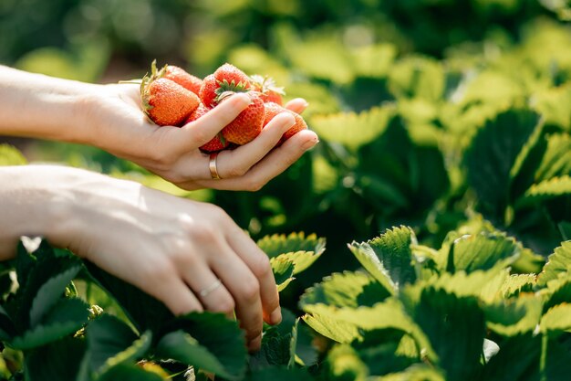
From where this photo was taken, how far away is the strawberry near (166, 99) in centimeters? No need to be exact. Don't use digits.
sixty-two centimetres

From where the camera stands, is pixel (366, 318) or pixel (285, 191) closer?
pixel (366, 318)

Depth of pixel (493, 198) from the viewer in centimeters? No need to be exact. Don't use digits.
seventy-one centimetres

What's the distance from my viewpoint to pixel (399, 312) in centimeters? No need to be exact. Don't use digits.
fifty-two centimetres

